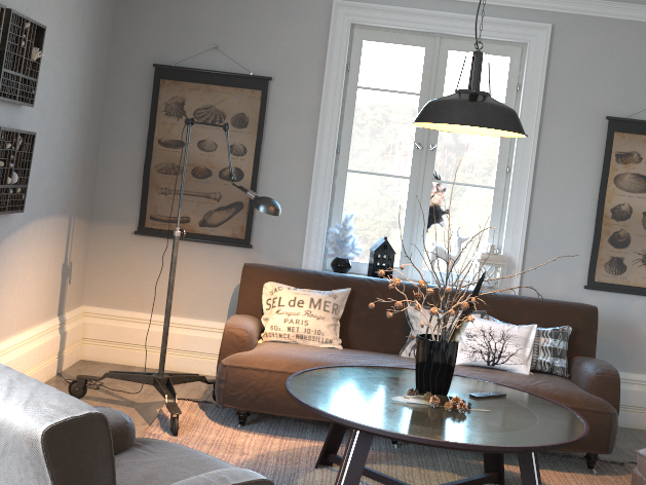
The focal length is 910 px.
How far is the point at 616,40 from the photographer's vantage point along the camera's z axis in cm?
590

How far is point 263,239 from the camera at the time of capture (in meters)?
6.06

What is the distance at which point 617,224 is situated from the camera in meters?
5.93

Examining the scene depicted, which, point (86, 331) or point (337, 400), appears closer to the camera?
point (337, 400)

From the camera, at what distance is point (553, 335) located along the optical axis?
5248mm

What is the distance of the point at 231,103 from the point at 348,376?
241 centimetres

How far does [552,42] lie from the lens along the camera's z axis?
19.4 feet

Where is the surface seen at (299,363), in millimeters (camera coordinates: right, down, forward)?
(-124, 632, 4812)

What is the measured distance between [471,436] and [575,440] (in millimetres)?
436

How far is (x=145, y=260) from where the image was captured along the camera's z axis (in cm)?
610

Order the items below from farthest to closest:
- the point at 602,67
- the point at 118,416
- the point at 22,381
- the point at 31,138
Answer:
the point at 602,67 → the point at 31,138 → the point at 118,416 → the point at 22,381

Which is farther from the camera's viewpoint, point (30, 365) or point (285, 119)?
point (285, 119)

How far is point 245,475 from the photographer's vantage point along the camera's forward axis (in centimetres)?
254

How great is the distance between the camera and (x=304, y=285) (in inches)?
215

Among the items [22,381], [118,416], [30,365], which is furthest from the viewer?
[30,365]

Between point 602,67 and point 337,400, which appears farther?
point 602,67

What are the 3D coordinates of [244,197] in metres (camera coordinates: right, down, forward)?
(-0.52, -0.30, 6.01)

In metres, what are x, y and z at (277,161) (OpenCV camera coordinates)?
(-0.30, -0.54, 6.02)

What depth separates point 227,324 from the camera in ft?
16.4

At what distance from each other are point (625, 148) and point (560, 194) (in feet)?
1.68

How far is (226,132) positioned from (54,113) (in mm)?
1059

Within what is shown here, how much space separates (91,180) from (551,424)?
11.5ft

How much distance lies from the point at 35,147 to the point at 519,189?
3.04 meters
